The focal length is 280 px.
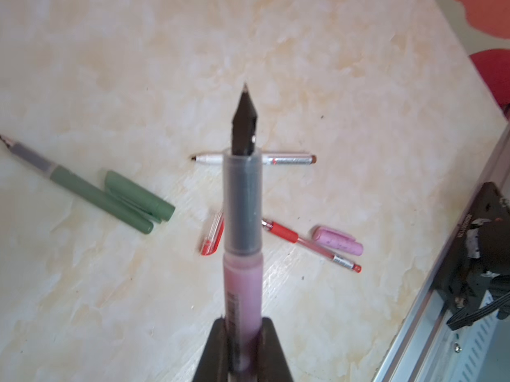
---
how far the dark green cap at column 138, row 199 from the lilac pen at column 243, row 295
15.9 centimetres

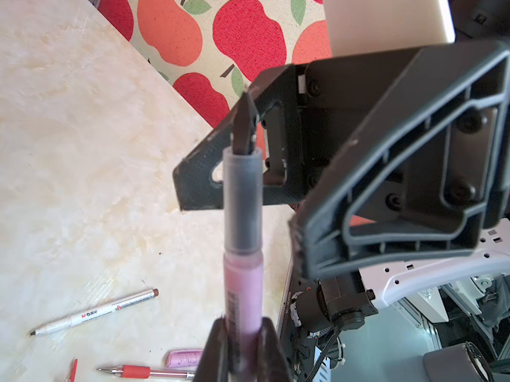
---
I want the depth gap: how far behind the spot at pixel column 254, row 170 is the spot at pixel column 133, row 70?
49.3 centimetres

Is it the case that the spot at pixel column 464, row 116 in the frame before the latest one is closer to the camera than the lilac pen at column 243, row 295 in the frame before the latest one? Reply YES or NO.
NO

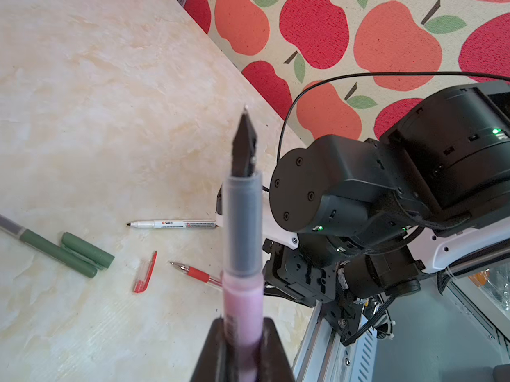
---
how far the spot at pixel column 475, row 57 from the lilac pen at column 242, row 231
69.3 centimetres

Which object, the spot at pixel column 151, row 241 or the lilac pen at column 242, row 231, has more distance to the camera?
the spot at pixel column 151, row 241

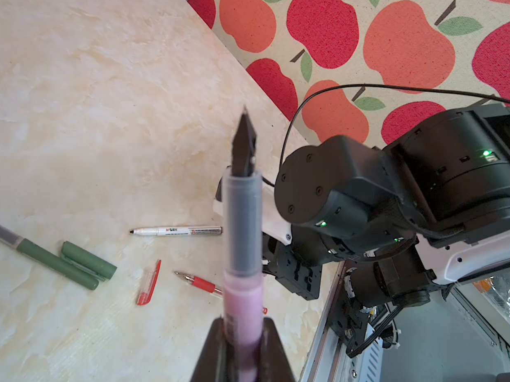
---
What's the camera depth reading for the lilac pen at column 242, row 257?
7.5 centimetres

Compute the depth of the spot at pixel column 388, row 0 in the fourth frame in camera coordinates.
55.8 centimetres

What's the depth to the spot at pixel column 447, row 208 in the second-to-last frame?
19.7 centimetres

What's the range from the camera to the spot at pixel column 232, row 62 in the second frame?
63.2 centimetres

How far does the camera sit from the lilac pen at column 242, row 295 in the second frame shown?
7.9 centimetres

